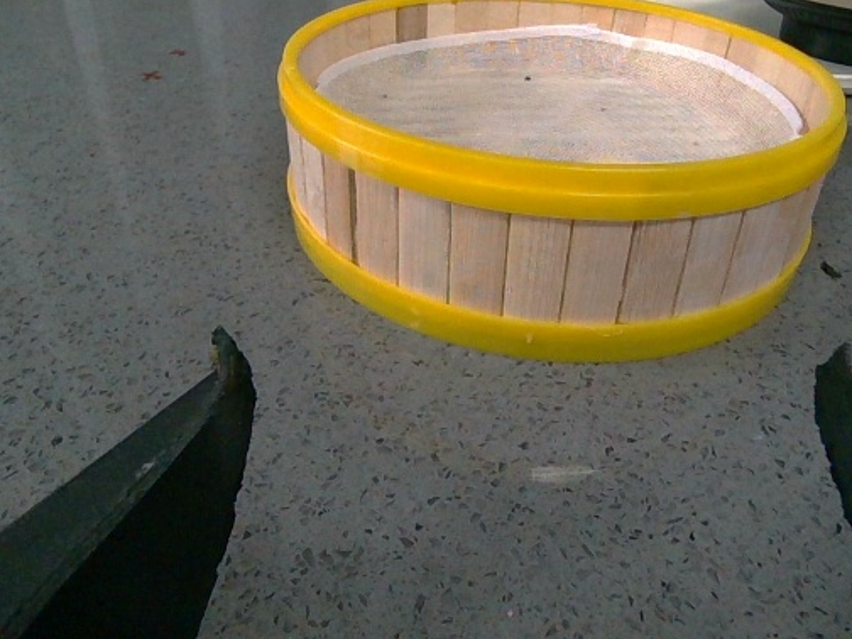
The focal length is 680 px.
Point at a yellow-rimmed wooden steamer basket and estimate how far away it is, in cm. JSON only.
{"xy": [526, 257], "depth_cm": 19.4}
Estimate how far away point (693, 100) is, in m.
0.332
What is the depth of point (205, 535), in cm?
8.4
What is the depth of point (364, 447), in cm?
18.0
